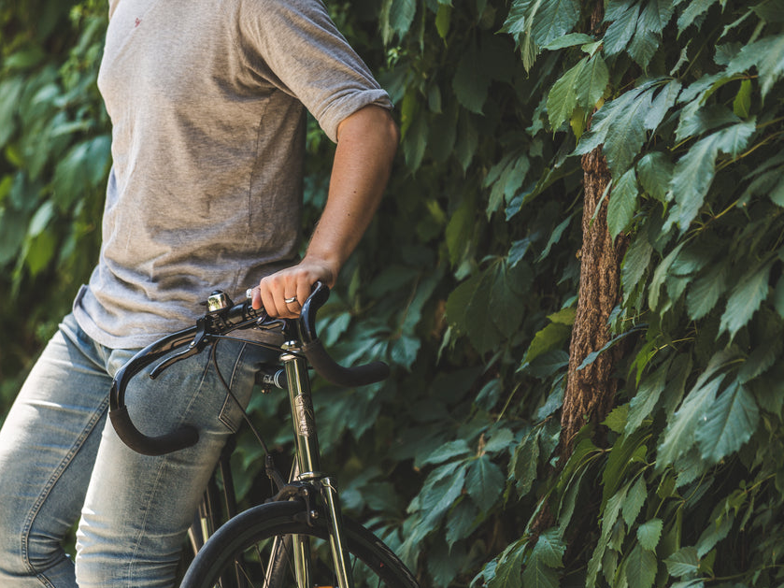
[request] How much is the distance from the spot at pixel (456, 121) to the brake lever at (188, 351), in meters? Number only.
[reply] 0.835
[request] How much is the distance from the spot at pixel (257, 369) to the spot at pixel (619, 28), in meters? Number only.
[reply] 0.741
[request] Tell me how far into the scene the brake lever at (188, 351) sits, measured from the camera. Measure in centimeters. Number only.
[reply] 208.2
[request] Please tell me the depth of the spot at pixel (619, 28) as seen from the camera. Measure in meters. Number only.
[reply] 2.132
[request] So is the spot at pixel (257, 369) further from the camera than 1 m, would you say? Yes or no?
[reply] Yes
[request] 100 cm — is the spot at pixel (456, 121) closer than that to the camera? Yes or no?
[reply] No
